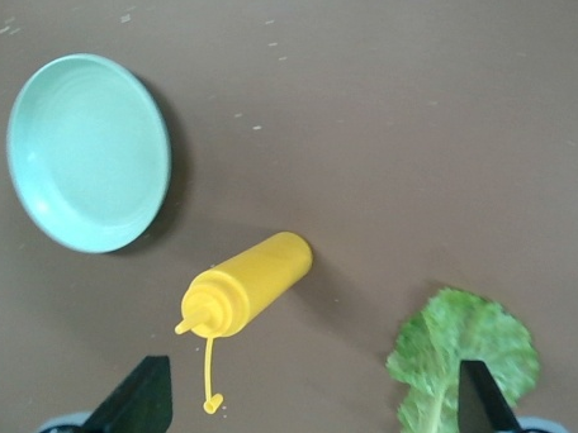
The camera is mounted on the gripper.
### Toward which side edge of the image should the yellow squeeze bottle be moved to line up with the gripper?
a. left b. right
b

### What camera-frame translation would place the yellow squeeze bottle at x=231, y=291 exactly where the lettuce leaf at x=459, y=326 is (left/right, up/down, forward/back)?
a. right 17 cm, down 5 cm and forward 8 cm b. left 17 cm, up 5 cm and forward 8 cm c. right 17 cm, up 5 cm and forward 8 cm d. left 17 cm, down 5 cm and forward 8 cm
a

